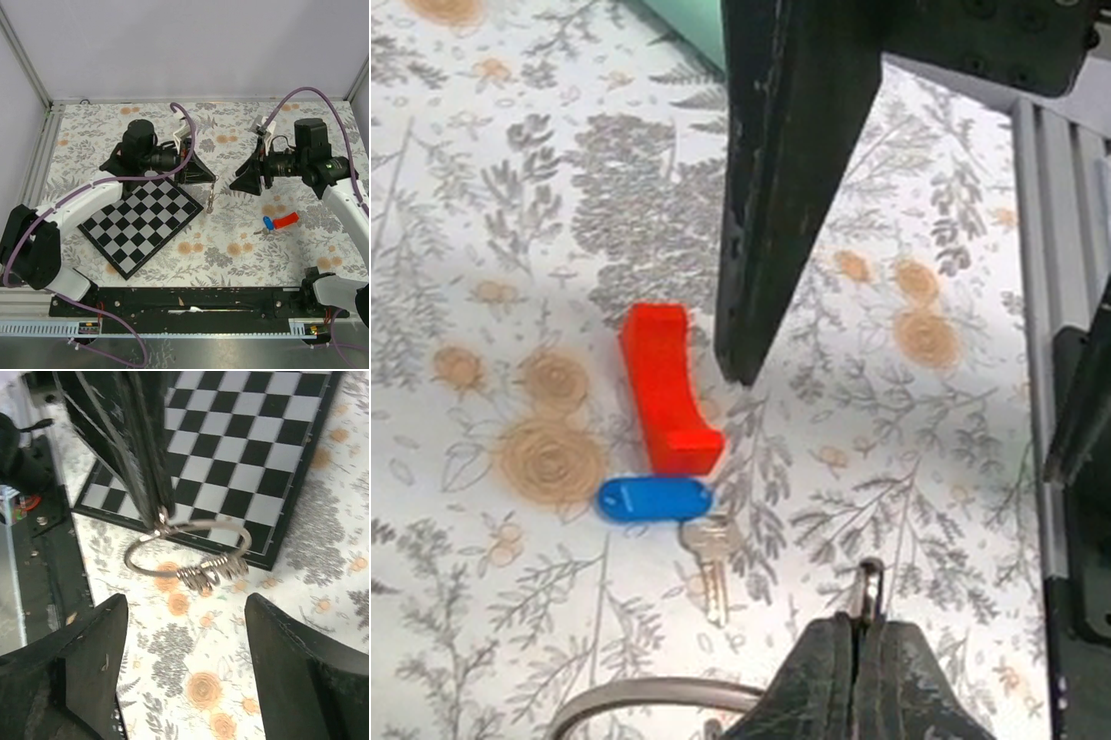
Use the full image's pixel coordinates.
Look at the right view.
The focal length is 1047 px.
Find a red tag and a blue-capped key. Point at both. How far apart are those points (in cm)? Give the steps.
Red tag: at (667, 389), depth ~ 45.4 cm
Blue-capped key: at (653, 498), depth ~ 43.2 cm
Offset across the image ~ 4.8 cm
Depth offset = 45.4 - 43.2 = 2.2 cm
Straight-line distance = sqrt(offset across the image**2 + depth offset**2) = sqrt(4.8**2 + 2.2**2) = 5.3 cm
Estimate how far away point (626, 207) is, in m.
0.515
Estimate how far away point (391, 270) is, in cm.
43.8
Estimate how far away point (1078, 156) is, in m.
0.721
